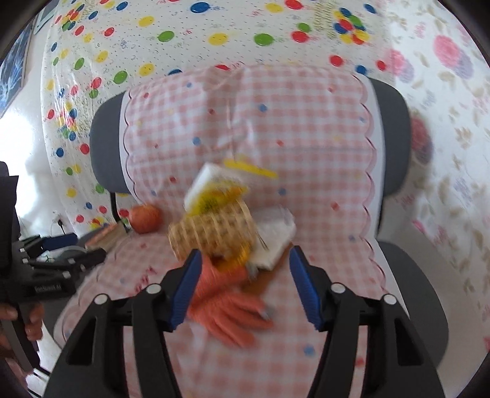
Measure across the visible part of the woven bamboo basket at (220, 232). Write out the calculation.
Physical size ≈ 13.6 cm
Edge pixels: (172, 249), (254, 222)
Size in the image = √((254 − 172)² + (249 − 222)²) = 86 px
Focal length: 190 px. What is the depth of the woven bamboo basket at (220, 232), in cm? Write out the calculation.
Depth = focal length × physical size ÷ size in the image = 190 × 13.6 ÷ 86 = 30.0 cm
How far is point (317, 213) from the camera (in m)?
0.371
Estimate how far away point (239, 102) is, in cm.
30.7
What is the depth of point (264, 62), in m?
0.398
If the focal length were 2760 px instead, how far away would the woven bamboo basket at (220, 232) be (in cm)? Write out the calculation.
Depth = focal length × physical size ÷ size in the image = 2760 × 13.6 ÷ 86 = 436.5 cm
